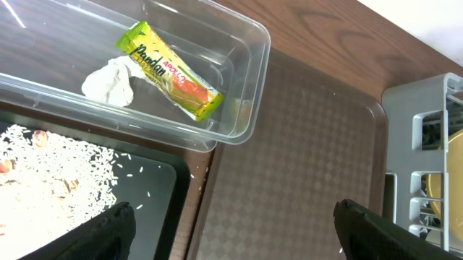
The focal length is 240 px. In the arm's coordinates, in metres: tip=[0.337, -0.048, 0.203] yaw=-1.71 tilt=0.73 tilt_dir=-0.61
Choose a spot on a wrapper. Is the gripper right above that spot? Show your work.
Wrapper: at (170, 70)
Where the gripper would land: (167, 186)
Gap right in the image: about -0.008 m
Gap up in the image: about 0.140 m
Image right, in the arm's axes = (cos(yaw), sin(yaw)) = (cos(-1.71), sin(-1.71)) = (-0.139, -0.990)
Image up, in the arm's axes = (-sin(yaw), cos(yaw)) = (0.990, -0.139)
Move = gap right * image right + gap up * image up = -0.008 * (-0.139, -0.990) + 0.140 * (0.990, -0.139) = (0.140, -0.012) m
New position = tip + move = (0.337, -0.048) + (0.140, -0.012) = (0.477, -0.060) m
Distance to move = sqrt(0.140^2 + (-0.012)^2) = 0.141 m
Lined up (within 0.02 m)? 0.141 >= 0.02, so no
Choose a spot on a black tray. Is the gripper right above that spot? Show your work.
Black tray: at (155, 195)
Where the gripper would land: (167, 186)
Gap right in the image: about -0.013 m
Gap up in the image: about -0.010 m
Image right, in the arm's axes = (cos(yaw), sin(yaw)) = (cos(-1.71), sin(-1.71)) = (-0.139, -0.990)
Image up, in the arm's axes = (-sin(yaw), cos(yaw)) = (0.990, -0.139)
Move = gap right * image right + gap up * image up = -0.013 * (-0.139, -0.990) + (-0.010) * (0.990, -0.139) = (-0.008, 0.014) m
New position = tip + move = (0.337, -0.048) + (-0.008, 0.014) = (0.329, -0.034) m
Distance to move = sqrt((-0.008)^2 + 0.014^2) = 0.016 m
Lined up (within 0.02 m)? 0.016 < 0.02, so yes
